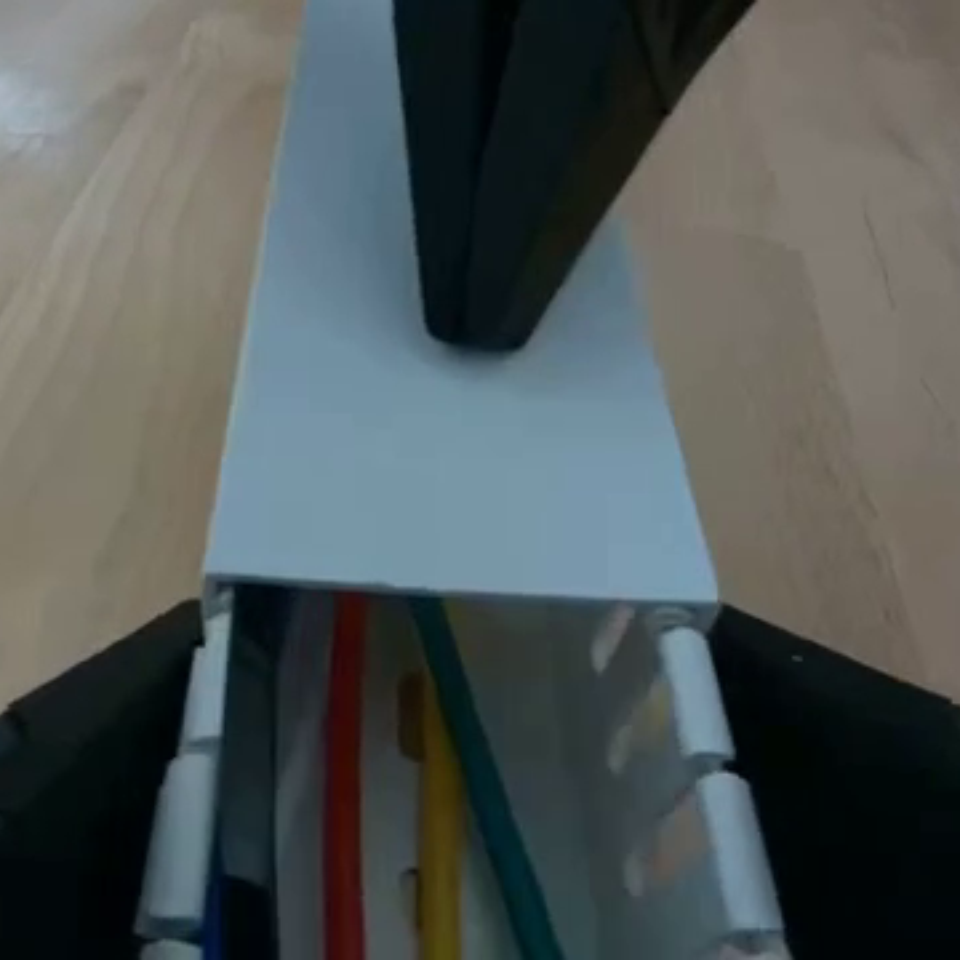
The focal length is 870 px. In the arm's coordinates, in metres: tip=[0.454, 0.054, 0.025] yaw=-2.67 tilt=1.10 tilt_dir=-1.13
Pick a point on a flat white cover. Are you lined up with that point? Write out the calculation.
Flat white cover: at (454, 438)
Where the gripper would land if lowered vertically: (461, 638)
Gap right in the picture ≈ -0.004 m
Gap up in the picture ≈ 0.005 m
Picture right, in the arm's axes = (cos(yaw), sin(yaw)) = (cos(-2.67), sin(-2.67)) = (-0.891, -0.454)
Picture up, in the arm's axes = (-sin(yaw), cos(yaw)) = (0.454, -0.891)
Move = gap right × picture right + gap up × picture up = -0.004 × (-0.891, -0.454) + 0.005 × (0.454, -0.891) = (0.006, -0.003) m
New position = tip + move = (0.454, 0.054) + (0.006, -0.003) = (0.460, 0.051) m
Length of the move = √(0.006² + (-0.003)²) = 0.007 m
Lined up (within 0.02 m)? 0.007 < 0.02, so yes
